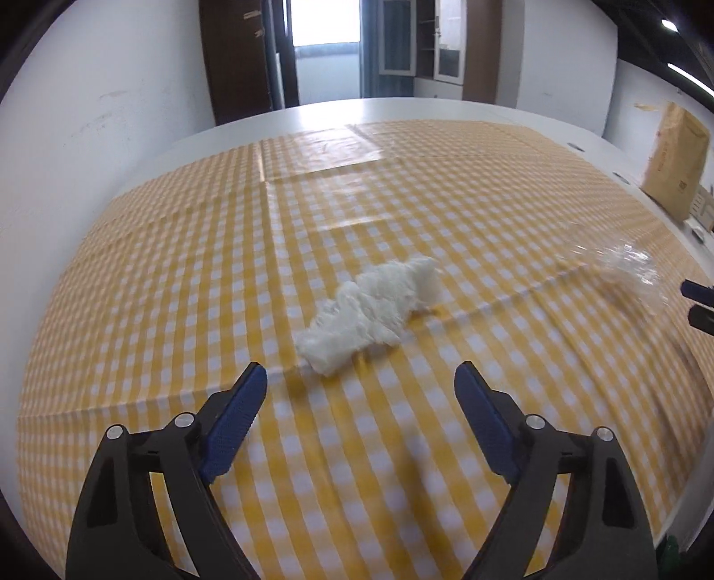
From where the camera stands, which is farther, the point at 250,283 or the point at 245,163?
the point at 245,163

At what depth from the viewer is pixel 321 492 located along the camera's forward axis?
0.354 feet

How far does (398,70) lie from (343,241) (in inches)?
128.67

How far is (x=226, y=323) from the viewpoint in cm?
17.6

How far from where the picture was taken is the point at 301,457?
0.120m

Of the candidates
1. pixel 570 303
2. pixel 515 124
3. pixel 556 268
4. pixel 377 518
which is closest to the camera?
pixel 377 518

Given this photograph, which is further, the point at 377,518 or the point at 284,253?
the point at 284,253

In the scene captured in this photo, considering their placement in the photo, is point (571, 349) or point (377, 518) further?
point (571, 349)

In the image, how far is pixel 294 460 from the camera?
0.119 m

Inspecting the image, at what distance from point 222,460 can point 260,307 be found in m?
0.130

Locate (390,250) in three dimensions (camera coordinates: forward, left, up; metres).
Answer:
(0.220, -0.024, 0.036)

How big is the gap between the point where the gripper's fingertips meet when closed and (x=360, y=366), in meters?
0.024

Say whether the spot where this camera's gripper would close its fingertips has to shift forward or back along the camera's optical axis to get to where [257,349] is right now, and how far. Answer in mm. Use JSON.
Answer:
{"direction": "forward", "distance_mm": 32}

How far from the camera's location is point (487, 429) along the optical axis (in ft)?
0.253

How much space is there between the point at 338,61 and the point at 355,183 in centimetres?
339.6

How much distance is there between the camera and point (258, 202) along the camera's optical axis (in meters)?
0.283

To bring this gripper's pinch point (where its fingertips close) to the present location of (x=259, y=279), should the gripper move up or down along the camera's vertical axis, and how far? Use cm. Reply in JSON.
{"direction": "up", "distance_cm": 4.7}

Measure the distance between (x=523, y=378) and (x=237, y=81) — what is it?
2.337 m

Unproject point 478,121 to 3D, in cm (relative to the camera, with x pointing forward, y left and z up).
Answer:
(56.7, -30.9, 45.8)

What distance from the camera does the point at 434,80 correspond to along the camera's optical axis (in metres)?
1.991

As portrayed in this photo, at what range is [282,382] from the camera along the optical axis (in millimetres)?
148

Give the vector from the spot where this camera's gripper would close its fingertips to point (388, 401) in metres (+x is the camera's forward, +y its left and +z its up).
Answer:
(0.009, -0.015, -0.023)

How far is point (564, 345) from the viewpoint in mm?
154

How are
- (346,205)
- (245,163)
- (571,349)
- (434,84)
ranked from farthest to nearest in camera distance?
(434,84) > (245,163) > (346,205) > (571,349)

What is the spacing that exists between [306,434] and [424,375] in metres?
0.073

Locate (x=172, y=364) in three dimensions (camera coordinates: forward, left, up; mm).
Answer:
(153, 130, -48)

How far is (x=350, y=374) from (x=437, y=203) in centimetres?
20.4
